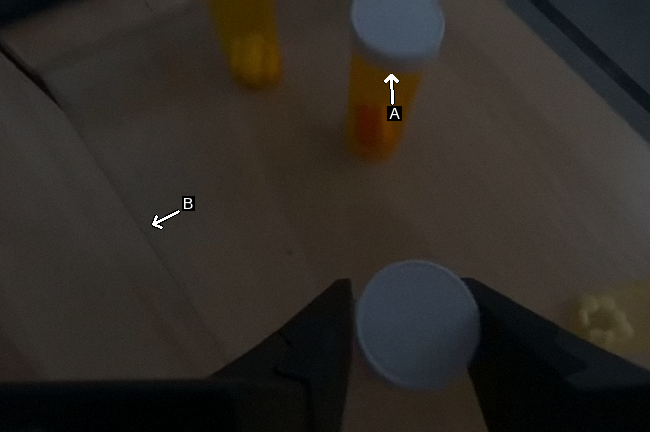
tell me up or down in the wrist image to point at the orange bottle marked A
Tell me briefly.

Up in the wrist-cam view.

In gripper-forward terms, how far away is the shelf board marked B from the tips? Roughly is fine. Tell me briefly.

Approximately 39 mm.

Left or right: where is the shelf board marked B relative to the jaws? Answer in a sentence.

That's left.

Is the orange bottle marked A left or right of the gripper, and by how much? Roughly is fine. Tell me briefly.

5 mm to the left.

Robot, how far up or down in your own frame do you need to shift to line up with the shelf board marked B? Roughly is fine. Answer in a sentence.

Shift 5 mm up to line up.

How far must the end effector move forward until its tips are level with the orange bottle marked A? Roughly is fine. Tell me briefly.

About 29 mm along the axis.

